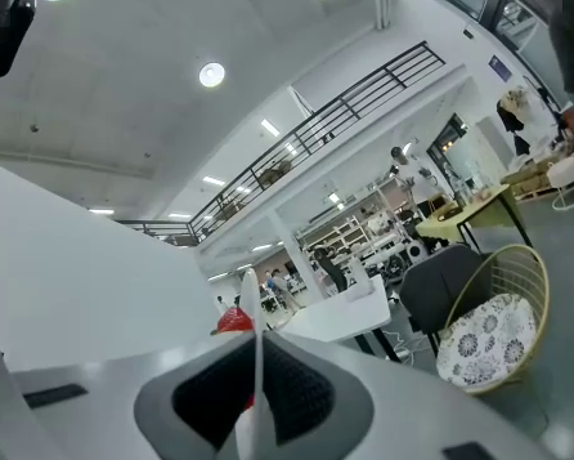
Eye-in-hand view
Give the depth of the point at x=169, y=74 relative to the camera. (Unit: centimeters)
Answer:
296.2 centimeters.
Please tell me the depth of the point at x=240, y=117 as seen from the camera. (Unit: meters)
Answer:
4.657 meters.
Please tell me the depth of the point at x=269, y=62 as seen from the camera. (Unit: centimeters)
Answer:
372.6 centimeters.
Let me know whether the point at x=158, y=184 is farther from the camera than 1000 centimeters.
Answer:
No.
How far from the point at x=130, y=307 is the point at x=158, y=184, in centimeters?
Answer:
526.7 centimeters.
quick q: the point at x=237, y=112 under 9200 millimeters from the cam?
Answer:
Yes.
